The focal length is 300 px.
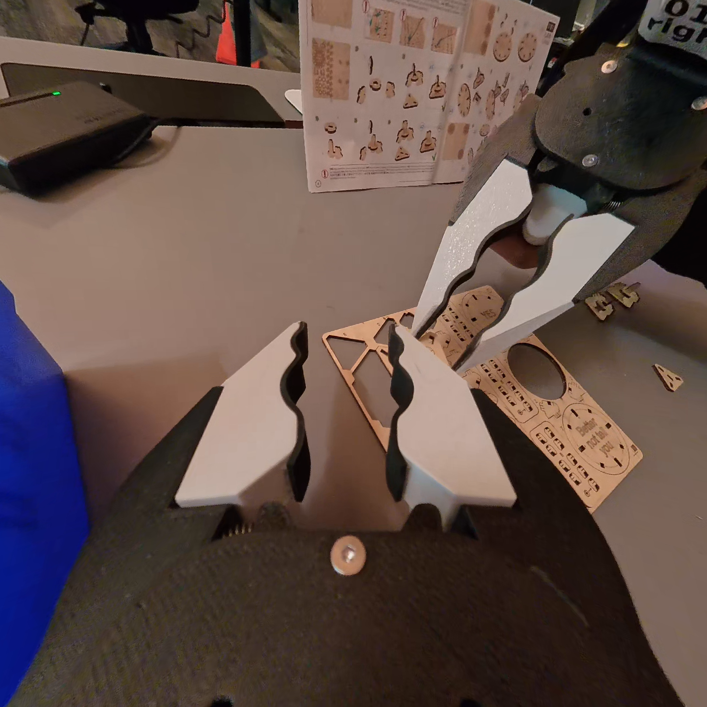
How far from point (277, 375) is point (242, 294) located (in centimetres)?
13.7

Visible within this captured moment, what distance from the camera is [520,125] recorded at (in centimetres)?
14.9

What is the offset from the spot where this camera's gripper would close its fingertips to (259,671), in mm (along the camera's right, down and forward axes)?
(-12, 56, -114)

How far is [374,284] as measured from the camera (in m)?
0.255

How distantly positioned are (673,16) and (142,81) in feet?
1.526

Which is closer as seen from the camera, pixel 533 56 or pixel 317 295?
pixel 317 295

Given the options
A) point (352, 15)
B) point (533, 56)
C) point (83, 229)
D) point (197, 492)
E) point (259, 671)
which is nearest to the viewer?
point (259, 671)

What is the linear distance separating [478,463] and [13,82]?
19.27 inches

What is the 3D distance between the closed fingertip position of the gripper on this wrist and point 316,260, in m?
0.124

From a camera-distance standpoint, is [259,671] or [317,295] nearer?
[259,671]

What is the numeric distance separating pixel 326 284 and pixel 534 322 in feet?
0.495

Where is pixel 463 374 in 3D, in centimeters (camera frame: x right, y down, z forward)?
(8.2, 1.6, 22.3)

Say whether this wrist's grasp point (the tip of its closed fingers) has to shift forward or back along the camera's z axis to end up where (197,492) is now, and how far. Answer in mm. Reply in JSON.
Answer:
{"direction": "back", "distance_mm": 89}

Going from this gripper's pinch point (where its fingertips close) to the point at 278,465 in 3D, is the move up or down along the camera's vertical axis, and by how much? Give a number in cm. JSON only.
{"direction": "down", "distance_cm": 4.0}

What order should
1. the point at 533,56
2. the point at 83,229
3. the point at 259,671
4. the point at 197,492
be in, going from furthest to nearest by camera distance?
the point at 533,56, the point at 83,229, the point at 197,492, the point at 259,671

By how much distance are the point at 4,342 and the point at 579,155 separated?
24.2cm

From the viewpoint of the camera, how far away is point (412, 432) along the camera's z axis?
0.078 m

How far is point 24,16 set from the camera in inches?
70.20

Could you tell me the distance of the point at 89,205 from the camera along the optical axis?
0.725ft

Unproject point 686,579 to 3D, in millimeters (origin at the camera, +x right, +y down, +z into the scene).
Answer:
(205, 139, 183)

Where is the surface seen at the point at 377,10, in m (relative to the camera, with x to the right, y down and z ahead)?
(0.021, -0.295, 0.256)

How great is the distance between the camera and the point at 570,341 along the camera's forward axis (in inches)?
11.13

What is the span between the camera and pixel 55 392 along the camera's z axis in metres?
0.133

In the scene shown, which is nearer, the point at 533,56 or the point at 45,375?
the point at 45,375

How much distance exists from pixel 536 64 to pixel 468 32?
0.153m

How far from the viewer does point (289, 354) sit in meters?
0.107

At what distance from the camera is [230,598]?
0.148 ft
